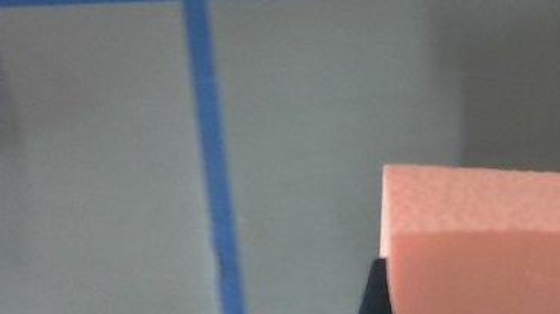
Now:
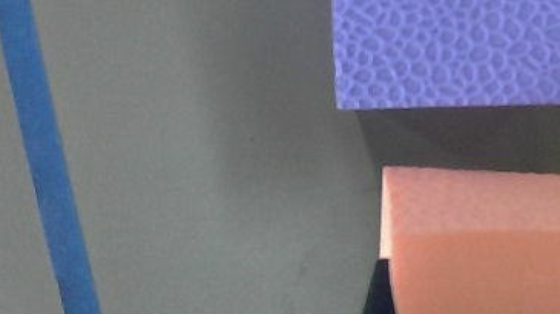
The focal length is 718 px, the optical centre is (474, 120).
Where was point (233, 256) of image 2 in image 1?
out of view
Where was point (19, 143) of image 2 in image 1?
out of view
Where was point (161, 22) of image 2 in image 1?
out of view
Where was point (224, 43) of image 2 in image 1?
out of view
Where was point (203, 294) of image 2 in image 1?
out of view
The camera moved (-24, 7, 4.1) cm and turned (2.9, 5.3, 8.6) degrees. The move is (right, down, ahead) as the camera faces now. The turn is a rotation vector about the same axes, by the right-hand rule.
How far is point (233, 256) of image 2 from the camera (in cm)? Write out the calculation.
Match in image 1: out of view, so can't triangulate
Depth by eye ≈ 21.9 cm
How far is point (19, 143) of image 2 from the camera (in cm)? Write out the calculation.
Match in image 1: out of view, so can't triangulate
Depth by eye ≈ 20.9 cm
